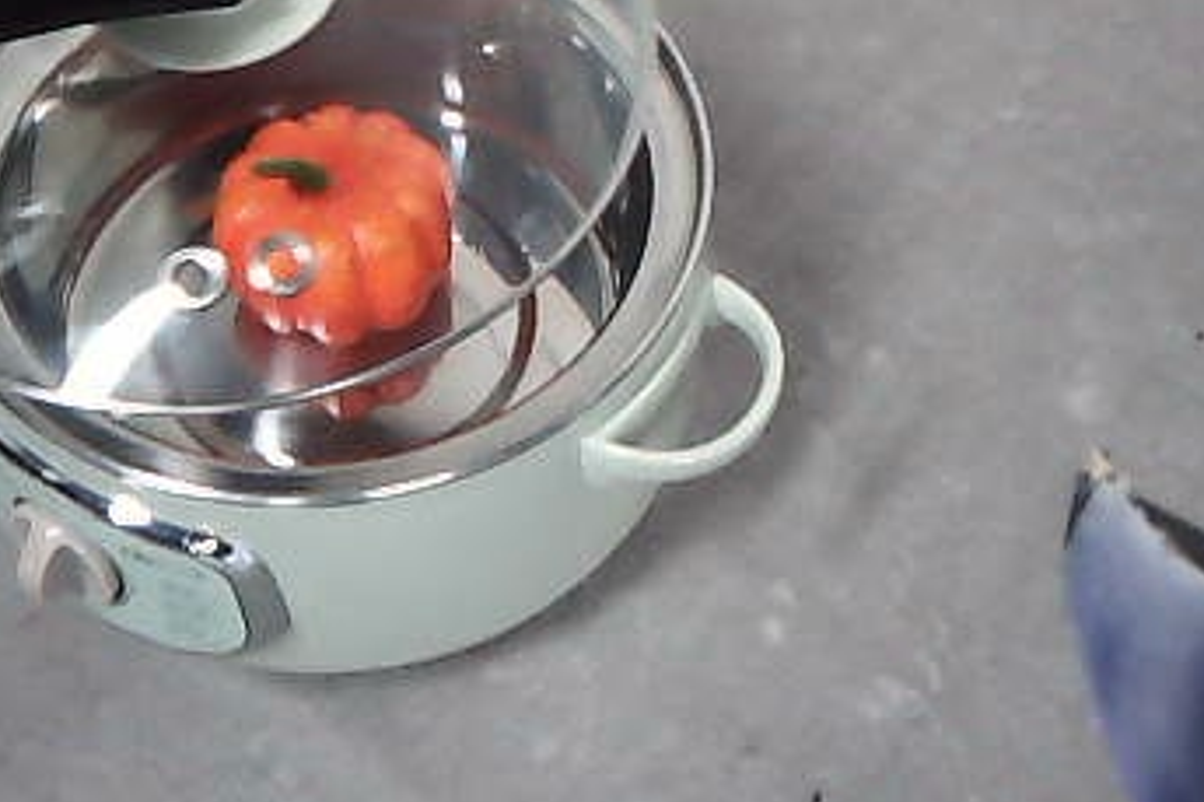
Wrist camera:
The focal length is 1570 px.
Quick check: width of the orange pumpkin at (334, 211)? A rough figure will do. 8 cm.
